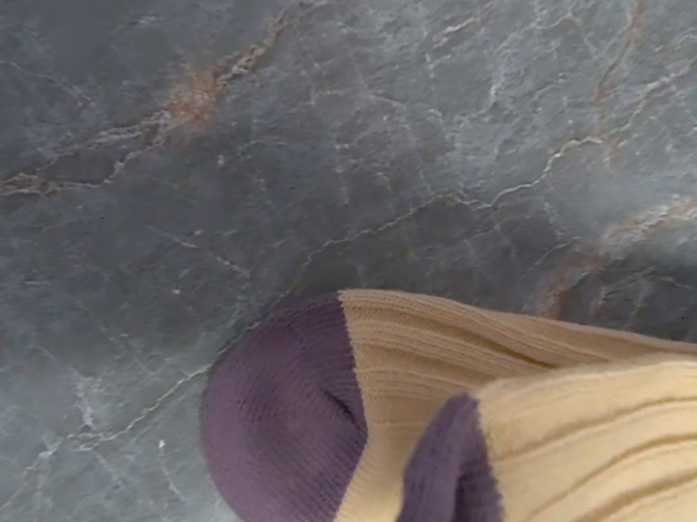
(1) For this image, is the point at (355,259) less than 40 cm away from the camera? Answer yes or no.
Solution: Yes
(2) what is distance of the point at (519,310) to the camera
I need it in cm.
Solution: Around 17 cm
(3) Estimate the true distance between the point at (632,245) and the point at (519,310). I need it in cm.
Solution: Around 4 cm
